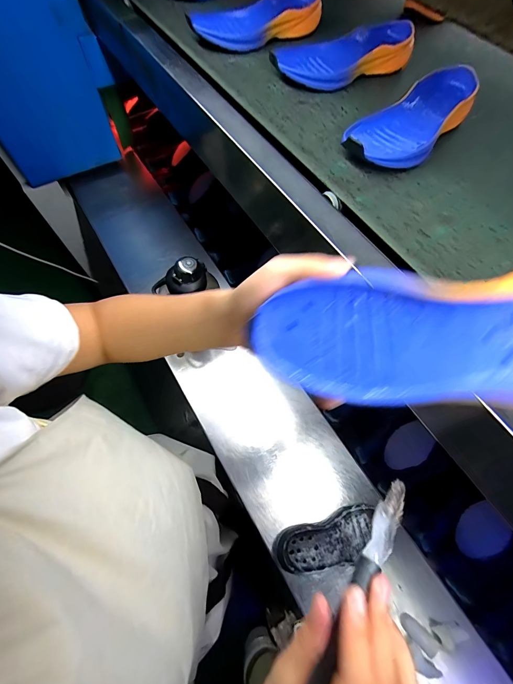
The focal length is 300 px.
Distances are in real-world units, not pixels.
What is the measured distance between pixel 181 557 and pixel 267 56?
716mm

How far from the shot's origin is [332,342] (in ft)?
0.743

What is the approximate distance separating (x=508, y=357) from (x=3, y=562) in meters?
0.304

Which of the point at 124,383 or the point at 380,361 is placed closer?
the point at 380,361

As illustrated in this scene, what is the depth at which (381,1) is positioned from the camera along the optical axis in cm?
64.6

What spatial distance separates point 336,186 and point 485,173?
0.664 ft

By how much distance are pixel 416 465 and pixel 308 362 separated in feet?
1.932

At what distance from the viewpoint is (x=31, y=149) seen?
2.519 feet

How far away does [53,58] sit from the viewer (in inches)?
19.64

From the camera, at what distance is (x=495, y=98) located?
486mm

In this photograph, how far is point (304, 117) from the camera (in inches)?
17.18

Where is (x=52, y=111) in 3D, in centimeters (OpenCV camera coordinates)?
(-45.3, -51.1, 64.6)

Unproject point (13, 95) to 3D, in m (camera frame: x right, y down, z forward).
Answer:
(-0.492, -0.500, 0.590)

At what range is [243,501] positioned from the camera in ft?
1.967

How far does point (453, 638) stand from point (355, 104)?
88.9cm

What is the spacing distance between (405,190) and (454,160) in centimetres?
10.4

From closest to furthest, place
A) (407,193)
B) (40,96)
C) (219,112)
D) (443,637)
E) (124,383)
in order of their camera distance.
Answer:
(407,193)
(219,112)
(443,637)
(40,96)
(124,383)

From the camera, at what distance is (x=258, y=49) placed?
1.737 feet

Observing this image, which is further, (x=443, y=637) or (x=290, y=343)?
(x=443, y=637)

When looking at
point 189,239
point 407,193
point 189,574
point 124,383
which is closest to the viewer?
point 189,574

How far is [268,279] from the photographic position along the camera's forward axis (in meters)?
0.223

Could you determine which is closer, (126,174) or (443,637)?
(443,637)

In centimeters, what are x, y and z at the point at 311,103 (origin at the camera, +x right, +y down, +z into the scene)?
(8.3, -36.4, 45.3)
